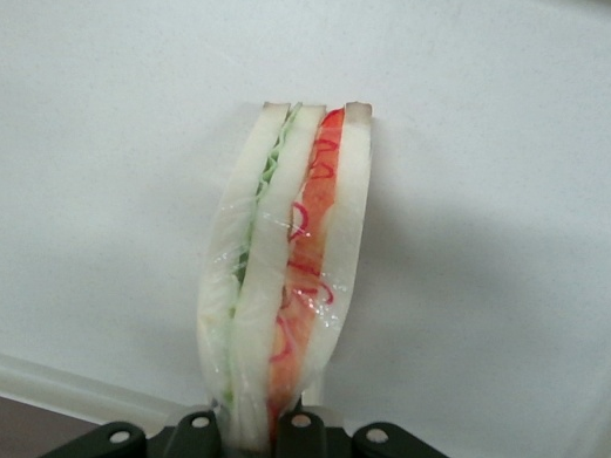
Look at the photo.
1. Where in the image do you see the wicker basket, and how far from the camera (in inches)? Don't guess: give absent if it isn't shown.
absent
